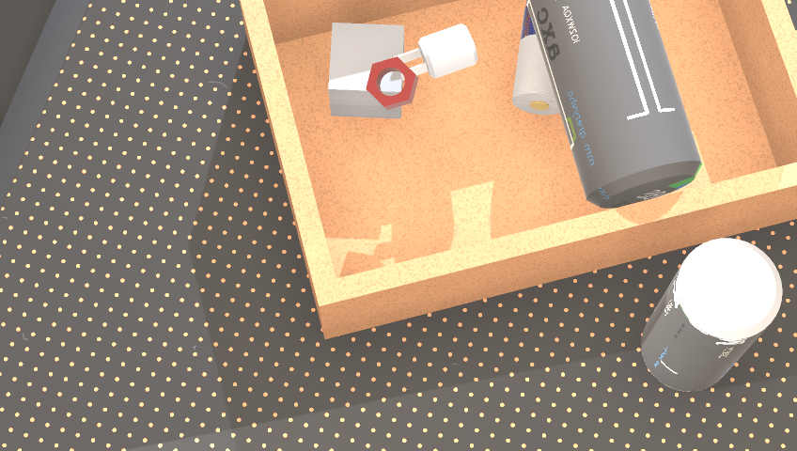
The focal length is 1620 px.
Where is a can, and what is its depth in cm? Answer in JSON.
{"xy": [711, 314], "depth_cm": 80.8}
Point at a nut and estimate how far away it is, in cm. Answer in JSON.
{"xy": [381, 72], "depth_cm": 92.2}
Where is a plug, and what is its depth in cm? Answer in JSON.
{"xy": [443, 52], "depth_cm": 92.8}
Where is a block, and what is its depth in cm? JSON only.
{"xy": [357, 65], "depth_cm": 94.5}
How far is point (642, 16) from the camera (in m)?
0.91
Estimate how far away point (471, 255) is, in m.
0.88
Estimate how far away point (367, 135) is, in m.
0.98
